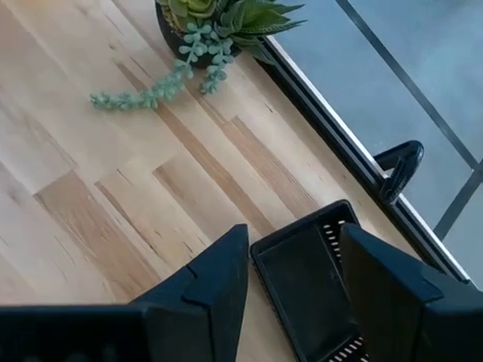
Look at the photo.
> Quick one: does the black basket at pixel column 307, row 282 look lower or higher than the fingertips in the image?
lower
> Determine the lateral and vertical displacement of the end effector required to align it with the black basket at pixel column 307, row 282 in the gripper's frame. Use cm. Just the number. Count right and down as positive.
(+3.3, +17.2)
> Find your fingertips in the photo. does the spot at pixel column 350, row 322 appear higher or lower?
lower
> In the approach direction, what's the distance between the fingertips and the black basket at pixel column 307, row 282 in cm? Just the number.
20.1
